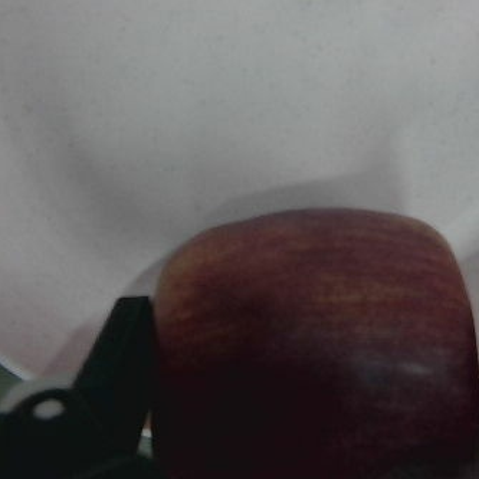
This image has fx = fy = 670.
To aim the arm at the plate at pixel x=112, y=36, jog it 0.051 m to the left and 0.066 m up.
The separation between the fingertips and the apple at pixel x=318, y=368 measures 0.043 m.
